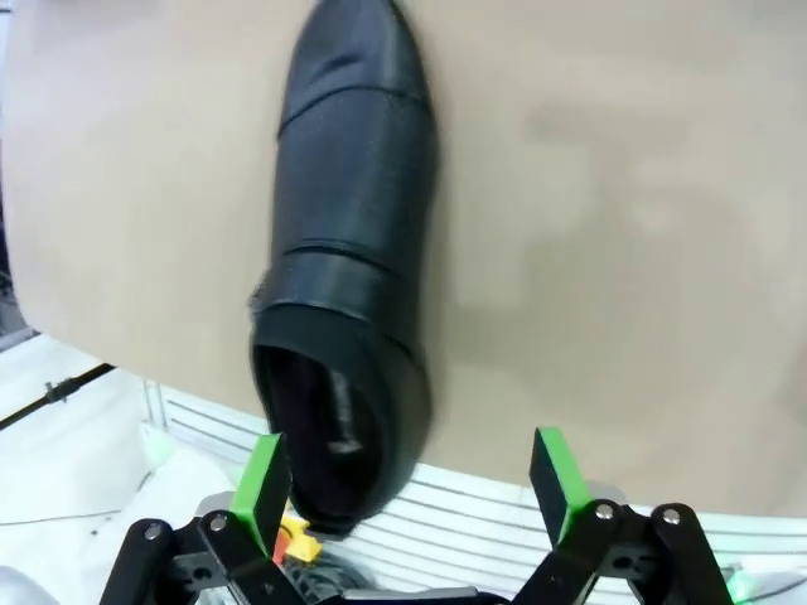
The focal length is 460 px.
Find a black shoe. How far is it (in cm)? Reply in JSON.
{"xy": [337, 359], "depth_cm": 16.8}
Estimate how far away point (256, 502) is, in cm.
10.4
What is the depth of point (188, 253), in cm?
29.6
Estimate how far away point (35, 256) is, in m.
0.373
